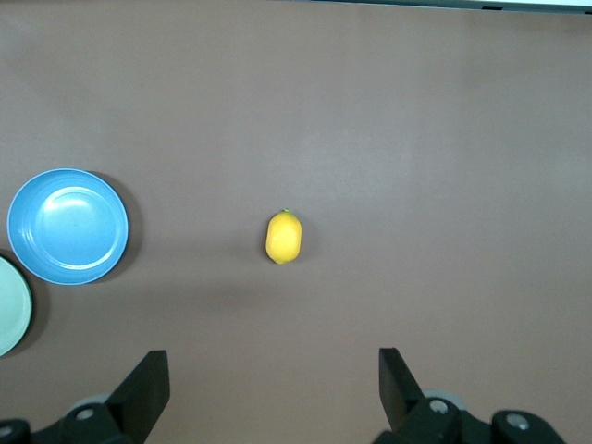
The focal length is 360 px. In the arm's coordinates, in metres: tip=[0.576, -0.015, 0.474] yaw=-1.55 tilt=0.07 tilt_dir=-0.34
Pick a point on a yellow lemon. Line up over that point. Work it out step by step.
Yellow lemon: at (284, 230)
Spot straight below the gripper: (283, 246)
Gap right in the image ≈ 0.003 m
Gap up in the image ≈ 0.026 m
Image right, in the arm's axes = (cos(yaw), sin(yaw)) = (cos(-1.55), sin(-1.55)) = (0.021, -1.000)
Image up, in the arm's axes = (-sin(yaw), cos(yaw)) = (1.000, 0.021)
Move = gap right × image right + gap up × image up = 0.003 × (0.021, -1.000) + 0.026 × (1.000, 0.021) = (0.026, -0.002) m
Target = tip + move = (0.576, -0.015) + (0.026, -0.002) = (0.602, -0.017) m
Length of the move = √(0.026² + (-0.002)²) = 0.026 m
Lined up to begin with (within 0.02 m)? 0.026 ≥ 0.02, so no
